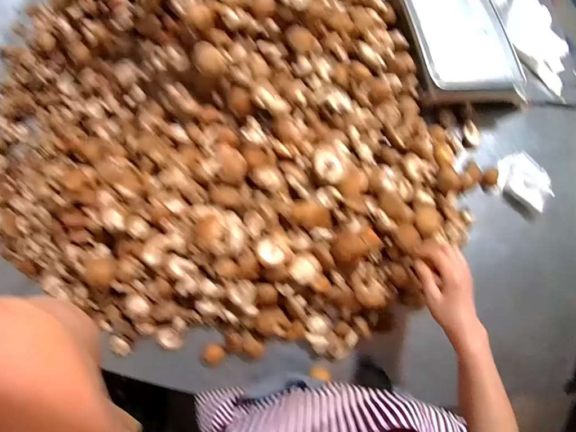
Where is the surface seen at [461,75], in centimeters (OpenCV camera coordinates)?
(35.9, -26.6, 59.0)

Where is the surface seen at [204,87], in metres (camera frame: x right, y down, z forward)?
(-0.154, -0.241, 0.605)

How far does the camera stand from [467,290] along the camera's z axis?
1.419 feet

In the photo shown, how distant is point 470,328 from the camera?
40.3 cm

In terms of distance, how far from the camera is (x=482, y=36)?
1.934 ft

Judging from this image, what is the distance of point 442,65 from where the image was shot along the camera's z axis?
58.7cm

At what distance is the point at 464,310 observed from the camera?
41.6 centimetres

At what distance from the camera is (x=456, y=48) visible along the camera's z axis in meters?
0.592

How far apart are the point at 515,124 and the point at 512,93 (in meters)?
0.073

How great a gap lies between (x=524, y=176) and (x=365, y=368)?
51.7 cm

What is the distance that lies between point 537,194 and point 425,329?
1.243 ft

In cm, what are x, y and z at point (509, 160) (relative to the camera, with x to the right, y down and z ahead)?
(49.7, -10.6, 64.2)

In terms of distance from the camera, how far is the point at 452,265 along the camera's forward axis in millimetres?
445

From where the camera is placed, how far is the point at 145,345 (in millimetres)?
651

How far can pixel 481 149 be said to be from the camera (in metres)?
0.675
